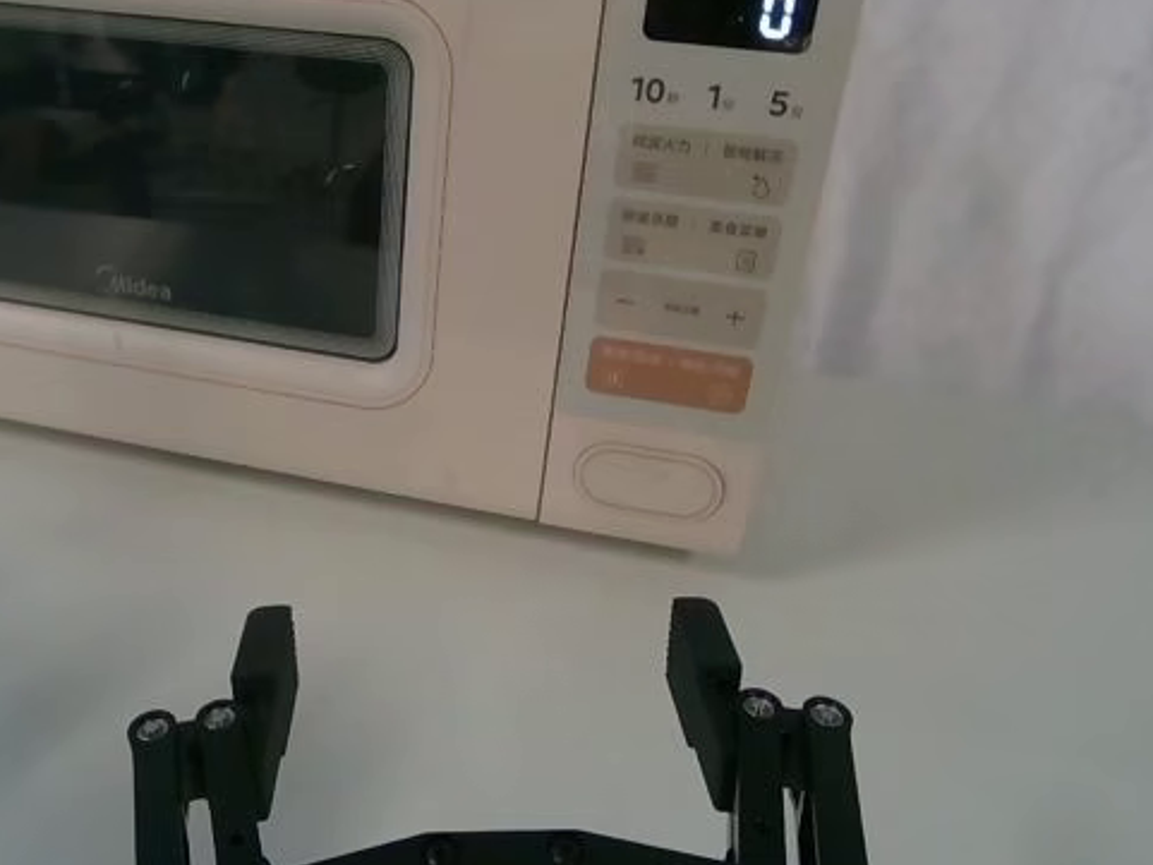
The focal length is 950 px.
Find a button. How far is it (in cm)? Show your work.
Location: (648, 480)
Endpoints: (575, 471), (722, 492)
Span in the image = √((722 - 575)² + (492 - 471)²) = 148 px
True span ≈ 5.6 cm
Depth = focal length · true span / span in the image = 950 · 5.6 / 148 = 35.9 cm
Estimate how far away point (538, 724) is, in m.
0.30
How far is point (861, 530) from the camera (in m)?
0.42
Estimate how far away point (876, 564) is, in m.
0.40
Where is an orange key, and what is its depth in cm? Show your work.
Location: (667, 377)
Endpoints: (588, 361), (749, 387)
Span in the image = √((749 - 588)² + (387 - 361)²) = 163 px
True span ≈ 5.8 cm
Depth = focal length · true span / span in the image = 950 · 5.8 / 163 = 33.8 cm
